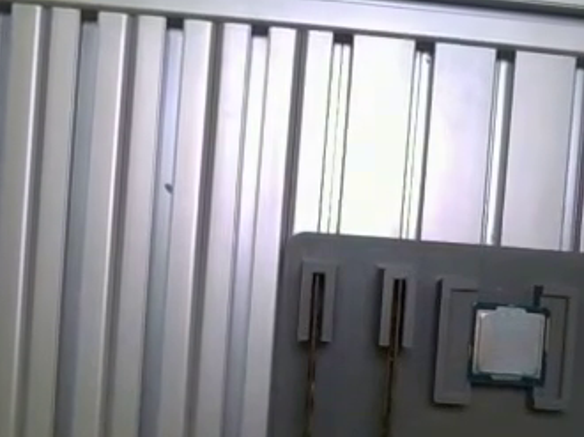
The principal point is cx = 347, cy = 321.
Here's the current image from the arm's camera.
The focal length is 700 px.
Q: How many m is the slotted grey plastic fixture from the camera along each axis? The axes are x right, y down, z forward; give signed x, y, z.
A: (0.000, -0.025, 0.327)
Q: What translation vector, in m, points from the camera to the small square silver processor chip? Axes: x right, y down, z forward.
A: (0.072, 0.010, 0.322)
Q: Where is the ram located with respect to the camera? Answer as x, y, z in m, with axes x right, y down, z forward.
A: (0.018, 0.047, 0.327)
